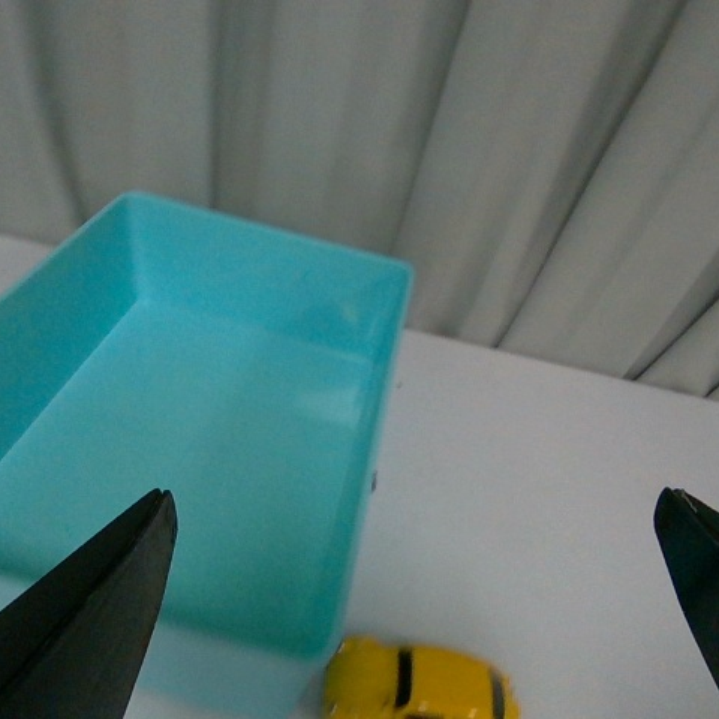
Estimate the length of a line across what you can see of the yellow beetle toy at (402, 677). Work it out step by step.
Real size ≈ 9.8 cm
Opposite edges: (324, 677), (508, 677)
Size in the image = 508 - 324 = 184 px
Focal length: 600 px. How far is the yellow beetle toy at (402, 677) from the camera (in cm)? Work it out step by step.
Distance = focal length * real size / size in the image = 600 * 9.8 / 184 = 32.0 cm
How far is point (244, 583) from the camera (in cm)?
35.3
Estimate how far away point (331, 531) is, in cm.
39.1
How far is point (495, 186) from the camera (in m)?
0.466
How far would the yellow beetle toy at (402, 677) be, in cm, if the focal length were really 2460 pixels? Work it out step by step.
Distance = focal length * real size / size in the image = 2460 * 9.8 / 184 = 131.0 cm
